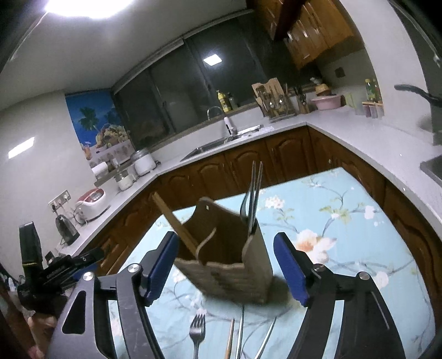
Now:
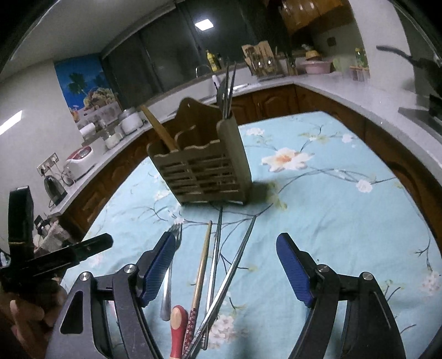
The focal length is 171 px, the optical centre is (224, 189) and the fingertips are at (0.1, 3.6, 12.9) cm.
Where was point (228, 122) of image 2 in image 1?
[252, 240]
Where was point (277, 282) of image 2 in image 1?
out of view
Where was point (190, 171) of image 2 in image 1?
[213, 279]
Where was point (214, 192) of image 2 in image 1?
[236, 293]
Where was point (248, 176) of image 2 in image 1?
[269, 274]
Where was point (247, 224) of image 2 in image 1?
[267, 326]
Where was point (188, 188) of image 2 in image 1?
[209, 286]
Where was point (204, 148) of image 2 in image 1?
[227, 268]
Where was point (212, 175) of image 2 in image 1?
[234, 283]
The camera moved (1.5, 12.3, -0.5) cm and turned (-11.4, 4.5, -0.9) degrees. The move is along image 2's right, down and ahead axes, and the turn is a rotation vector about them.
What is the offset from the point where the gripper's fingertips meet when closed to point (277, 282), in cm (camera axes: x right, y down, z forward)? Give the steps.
Same point in image 1: out of view, so can't triangulate
Estimated depth ≈ 16.7 cm
Right of the camera ≈ 6.1 cm
Down from the camera ≈ 10.6 cm
Offset = (right, down, depth) − fingertips = (6.1, 10.6, 16.7) − (0.1, 3.6, 12.9) = (6.0, 7.0, 3.8) cm
Between the fingers? no
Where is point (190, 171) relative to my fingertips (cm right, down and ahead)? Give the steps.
Same point in image 1: (213, 279)
Lens distortion: too large to triangulate
Estimated depth ≈ 28.0 cm
Right of the camera = (x − centre x) × depth ÷ focal length = (190 − 224) × 28.0 ÷ 171 = -5.6 cm
Down from the camera = (y − centre y) × depth ÷ focal length = (171 − 189) × 28.0 ÷ 171 = -2.9 cm
Offset = (right, down, depth) − fingertips = (-5.6, -2.9, 28.0) − (0.1, 3.6, 12.9) = (-5.7, -6.5, 15.1) cm
Between the fingers? no
